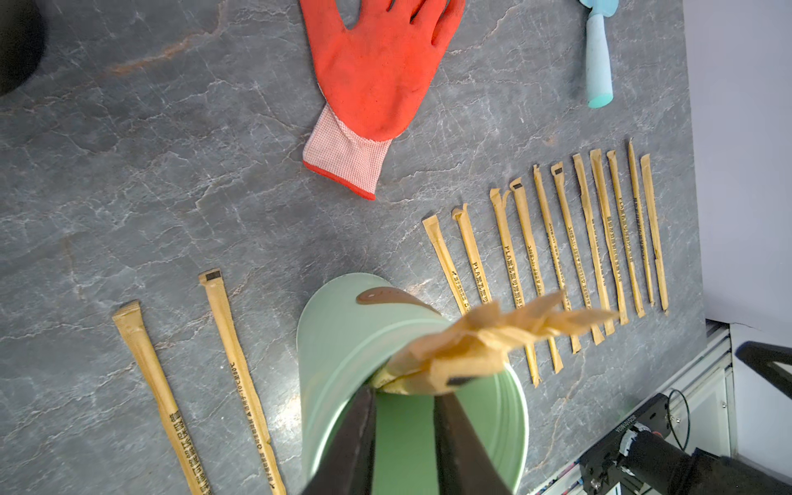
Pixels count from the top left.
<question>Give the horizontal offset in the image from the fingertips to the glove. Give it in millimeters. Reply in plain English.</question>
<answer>Just about 19mm left.</answer>
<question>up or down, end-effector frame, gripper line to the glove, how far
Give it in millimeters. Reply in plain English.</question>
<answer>About 112mm up.</answer>
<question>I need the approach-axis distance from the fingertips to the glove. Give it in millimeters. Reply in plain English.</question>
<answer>Approximately 222mm.</answer>
